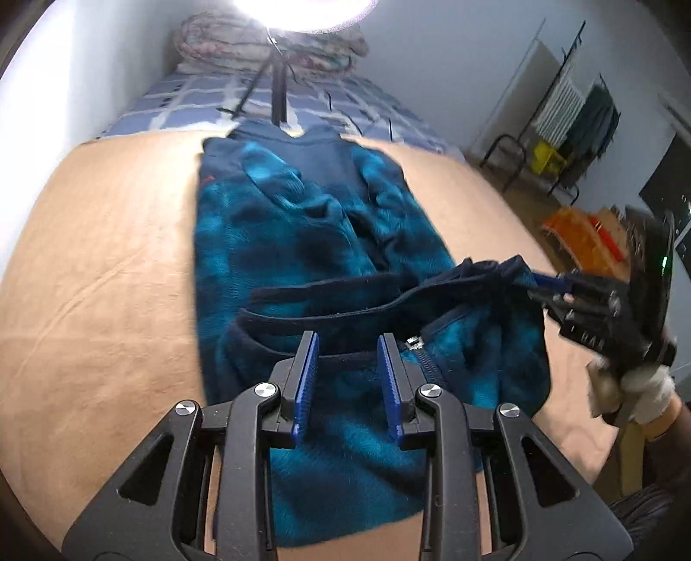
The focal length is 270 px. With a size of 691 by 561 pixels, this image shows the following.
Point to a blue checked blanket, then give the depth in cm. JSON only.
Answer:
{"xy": [181, 99], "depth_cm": 47.1}

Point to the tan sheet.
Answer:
[99,268]

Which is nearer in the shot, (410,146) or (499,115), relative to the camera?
(410,146)

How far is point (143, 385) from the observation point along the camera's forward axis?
140 mm

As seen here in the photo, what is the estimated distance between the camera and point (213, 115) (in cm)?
44.2

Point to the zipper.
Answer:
(415, 342)

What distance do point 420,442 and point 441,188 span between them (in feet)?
1.73

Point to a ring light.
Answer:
(302, 13)

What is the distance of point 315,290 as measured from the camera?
0.20m

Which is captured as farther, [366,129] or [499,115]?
[499,115]

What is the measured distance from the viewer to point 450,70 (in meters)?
1.53

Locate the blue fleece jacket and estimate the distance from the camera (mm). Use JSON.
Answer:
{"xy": [311, 241], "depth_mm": 225}

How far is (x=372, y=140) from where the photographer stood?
1.795 feet

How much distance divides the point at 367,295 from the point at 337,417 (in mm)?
93

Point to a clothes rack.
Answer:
(579,108)

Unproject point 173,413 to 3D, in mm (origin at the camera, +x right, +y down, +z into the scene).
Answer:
(-51, 41, 61)

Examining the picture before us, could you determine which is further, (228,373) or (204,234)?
(204,234)

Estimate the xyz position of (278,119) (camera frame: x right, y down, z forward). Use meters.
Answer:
(-0.136, -0.317, 0.468)

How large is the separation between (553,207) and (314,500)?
3.60 metres

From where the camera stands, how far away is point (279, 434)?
64 mm

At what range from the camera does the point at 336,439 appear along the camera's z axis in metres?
0.15

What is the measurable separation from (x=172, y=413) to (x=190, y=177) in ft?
1.05

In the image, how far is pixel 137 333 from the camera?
160 millimetres
